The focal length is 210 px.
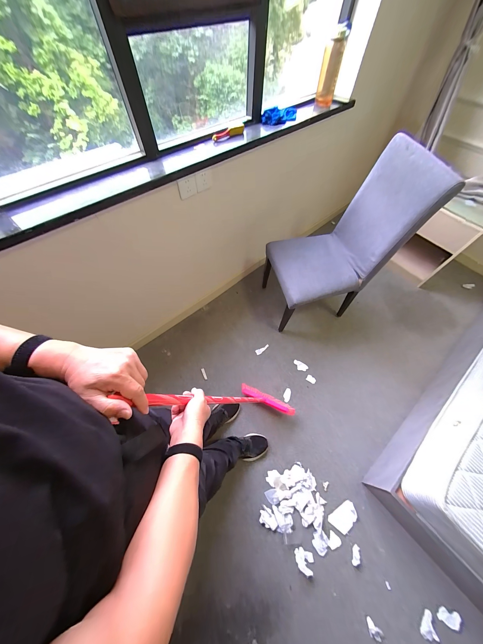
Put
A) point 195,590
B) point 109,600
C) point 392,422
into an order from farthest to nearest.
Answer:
point 392,422 → point 195,590 → point 109,600

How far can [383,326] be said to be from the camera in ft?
5.162

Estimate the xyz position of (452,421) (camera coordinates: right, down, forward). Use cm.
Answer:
(95.7, 45.3, 96.2)

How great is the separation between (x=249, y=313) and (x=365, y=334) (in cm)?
86.4

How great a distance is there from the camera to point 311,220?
6.308ft

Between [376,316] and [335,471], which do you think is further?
[376,316]

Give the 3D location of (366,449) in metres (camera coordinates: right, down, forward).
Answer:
(0.703, 0.718, 1.196)

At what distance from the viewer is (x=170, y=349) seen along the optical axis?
1.436 metres

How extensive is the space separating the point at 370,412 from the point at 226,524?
99.9 cm

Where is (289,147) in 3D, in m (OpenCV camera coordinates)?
(0.271, -0.995, 1.210)

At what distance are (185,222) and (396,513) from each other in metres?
1.673

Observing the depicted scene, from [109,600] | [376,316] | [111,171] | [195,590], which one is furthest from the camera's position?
[376,316]

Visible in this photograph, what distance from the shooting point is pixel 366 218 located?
1.145 meters

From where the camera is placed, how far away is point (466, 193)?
142.2cm

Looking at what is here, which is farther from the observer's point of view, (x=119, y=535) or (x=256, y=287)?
(x=256, y=287)

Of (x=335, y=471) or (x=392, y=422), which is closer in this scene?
(x=335, y=471)

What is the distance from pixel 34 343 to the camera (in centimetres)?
33.5

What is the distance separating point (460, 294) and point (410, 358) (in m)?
0.850

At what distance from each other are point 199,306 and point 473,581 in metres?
1.789

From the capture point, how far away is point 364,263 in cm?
114.7

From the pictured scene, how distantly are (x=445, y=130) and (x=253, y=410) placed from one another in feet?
7.822

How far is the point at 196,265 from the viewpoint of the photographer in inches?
50.02

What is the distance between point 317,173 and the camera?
1.669 metres
